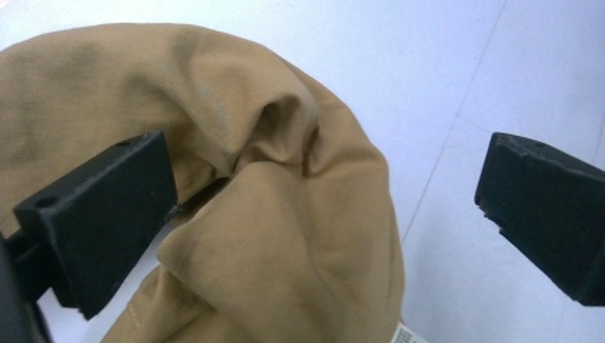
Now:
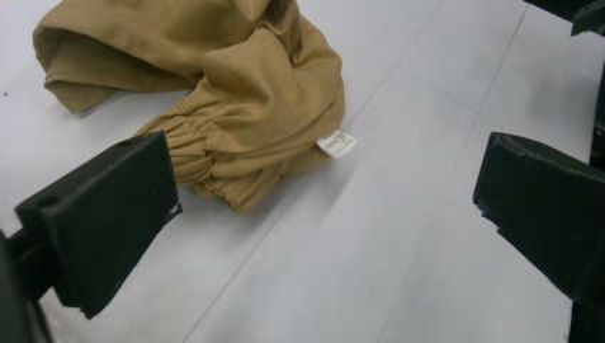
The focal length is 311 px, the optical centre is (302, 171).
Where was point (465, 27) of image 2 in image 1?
[553, 23]
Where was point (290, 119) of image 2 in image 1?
out of view
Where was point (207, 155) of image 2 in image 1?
out of view
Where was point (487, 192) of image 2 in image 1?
on the gripper
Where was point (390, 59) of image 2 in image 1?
[449, 106]
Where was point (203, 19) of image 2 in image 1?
hidden
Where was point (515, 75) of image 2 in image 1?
out of view
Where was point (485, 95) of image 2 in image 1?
[596, 144]
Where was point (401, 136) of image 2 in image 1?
[480, 251]
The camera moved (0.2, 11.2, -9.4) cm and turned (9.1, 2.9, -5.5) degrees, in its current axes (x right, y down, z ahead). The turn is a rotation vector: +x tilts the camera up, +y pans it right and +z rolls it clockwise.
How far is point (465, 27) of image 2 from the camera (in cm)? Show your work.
Same point in image 1: (553, 23)
Lens distortion: small
Without the rotation = (553, 23) rotated by (-9.1, -2.9, 5.5) degrees = (525, 105)
Parallax in y = 105 − 27 = 78 px
Pixels from centre = 105 − 171 = -66 px
Depth = (focal length × move down − pixels from centre × move ahead) / parallax = (311 × 11.2 − (-66) × (-9.4)) / 78 = (3483.2 − 620.4) / 78 = 2862.8 / 78 = 36.7 cm
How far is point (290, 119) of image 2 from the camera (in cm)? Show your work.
Same point in image 1: out of view, so can't triangulate
Estimated depth ≈ 17.6 cm
